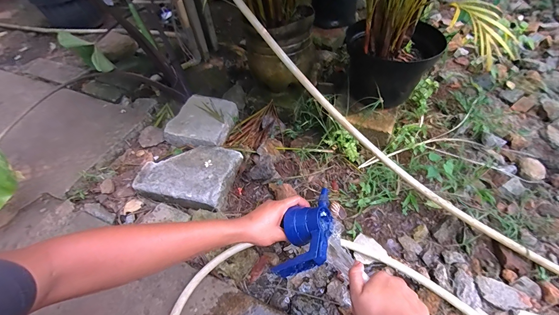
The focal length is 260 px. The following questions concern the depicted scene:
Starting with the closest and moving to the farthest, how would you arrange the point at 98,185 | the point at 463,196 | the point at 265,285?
the point at 265,285
the point at 463,196
the point at 98,185

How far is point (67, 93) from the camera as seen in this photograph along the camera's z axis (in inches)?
42.63

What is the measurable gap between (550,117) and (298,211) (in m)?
0.93

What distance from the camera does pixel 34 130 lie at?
0.97 meters

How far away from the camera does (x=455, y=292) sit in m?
0.57

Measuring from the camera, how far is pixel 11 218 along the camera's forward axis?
750 mm

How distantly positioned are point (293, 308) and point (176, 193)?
0.42 metres

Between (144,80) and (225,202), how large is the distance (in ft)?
2.26

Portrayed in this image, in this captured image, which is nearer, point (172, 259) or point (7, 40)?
point (172, 259)

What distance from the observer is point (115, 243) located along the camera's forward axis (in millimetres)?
342

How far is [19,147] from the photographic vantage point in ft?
3.05

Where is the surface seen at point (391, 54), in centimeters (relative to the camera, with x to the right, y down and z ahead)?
(31.3, -28.8, 73.9)

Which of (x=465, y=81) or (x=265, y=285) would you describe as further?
(x=465, y=81)

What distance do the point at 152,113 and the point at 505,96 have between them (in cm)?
133.1

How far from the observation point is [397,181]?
0.73 meters

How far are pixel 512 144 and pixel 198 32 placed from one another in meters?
1.19

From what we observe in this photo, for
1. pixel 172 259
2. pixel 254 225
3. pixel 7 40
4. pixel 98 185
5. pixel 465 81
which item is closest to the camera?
pixel 172 259

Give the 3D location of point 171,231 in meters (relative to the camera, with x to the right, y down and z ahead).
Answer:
(-0.160, 0.109, 0.390)

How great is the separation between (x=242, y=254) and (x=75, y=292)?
380mm

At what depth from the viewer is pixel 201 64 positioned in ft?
3.89

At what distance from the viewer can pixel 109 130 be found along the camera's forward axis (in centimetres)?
94.1

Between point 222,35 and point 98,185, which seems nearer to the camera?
point 98,185

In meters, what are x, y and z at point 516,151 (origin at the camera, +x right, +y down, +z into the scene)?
(0.709, -0.017, 0.788)
